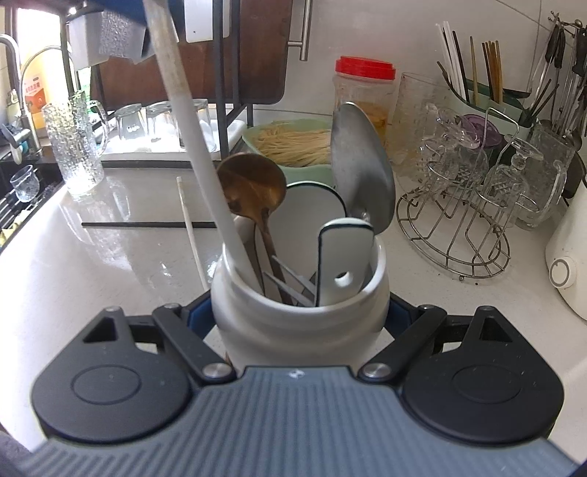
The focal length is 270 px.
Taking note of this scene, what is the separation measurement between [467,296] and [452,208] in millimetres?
149

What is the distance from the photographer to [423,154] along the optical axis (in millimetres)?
288

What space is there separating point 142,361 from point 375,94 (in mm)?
398

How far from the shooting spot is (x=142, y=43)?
26.8cm

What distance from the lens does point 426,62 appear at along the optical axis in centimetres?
36.4

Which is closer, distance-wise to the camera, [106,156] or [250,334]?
[250,334]

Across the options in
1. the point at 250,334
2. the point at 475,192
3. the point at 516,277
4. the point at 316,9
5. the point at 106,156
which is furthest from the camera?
the point at 106,156

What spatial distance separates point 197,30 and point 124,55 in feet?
0.43

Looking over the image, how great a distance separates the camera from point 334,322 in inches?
3.06

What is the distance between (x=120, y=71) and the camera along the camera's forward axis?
351mm

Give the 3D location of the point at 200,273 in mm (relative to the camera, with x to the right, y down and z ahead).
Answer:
(-93, 46, 242)

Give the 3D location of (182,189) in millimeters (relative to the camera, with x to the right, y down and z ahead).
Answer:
(-159, -49, 345)

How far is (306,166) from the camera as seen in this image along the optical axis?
11.41 inches

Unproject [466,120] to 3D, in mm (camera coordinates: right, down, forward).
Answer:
(195, -121, 252)

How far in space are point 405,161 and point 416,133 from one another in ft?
0.17

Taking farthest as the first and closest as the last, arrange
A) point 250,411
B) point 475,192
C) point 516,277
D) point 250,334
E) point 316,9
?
point 316,9 > point 475,192 > point 516,277 > point 250,334 > point 250,411

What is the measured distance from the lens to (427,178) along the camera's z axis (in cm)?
30.1

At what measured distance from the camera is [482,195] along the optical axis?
11.61 inches

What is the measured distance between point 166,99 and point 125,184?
0.17 m

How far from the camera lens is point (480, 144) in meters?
0.24

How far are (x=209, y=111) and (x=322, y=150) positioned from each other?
23.3cm

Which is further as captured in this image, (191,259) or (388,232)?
(388,232)

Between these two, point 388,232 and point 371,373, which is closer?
point 371,373
